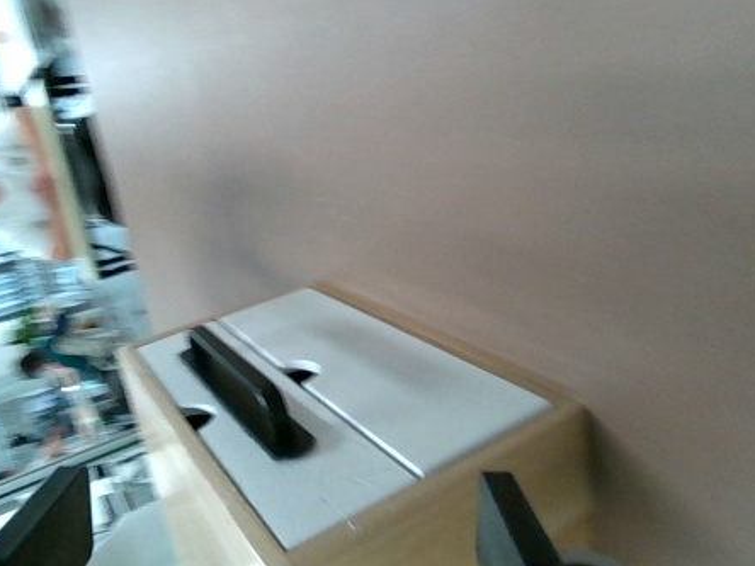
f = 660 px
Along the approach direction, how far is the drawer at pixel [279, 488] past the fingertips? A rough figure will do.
0.18 metres
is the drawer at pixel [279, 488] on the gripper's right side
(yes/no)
no
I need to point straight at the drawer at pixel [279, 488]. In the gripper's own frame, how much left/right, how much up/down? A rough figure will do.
left by 0.02 metres, then down by 0.09 metres
